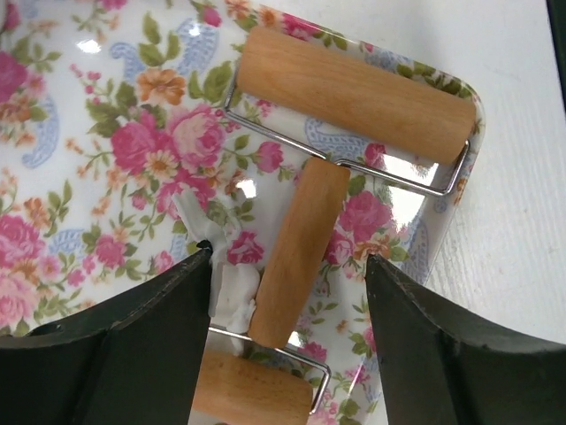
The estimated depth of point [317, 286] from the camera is 19.8 cm.
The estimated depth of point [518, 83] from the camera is 18.4 cm.
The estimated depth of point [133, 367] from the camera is 8.0 cm.
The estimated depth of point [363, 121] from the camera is 16.5 cm.
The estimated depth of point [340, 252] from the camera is 19.6 cm.
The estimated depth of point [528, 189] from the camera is 18.8 cm.
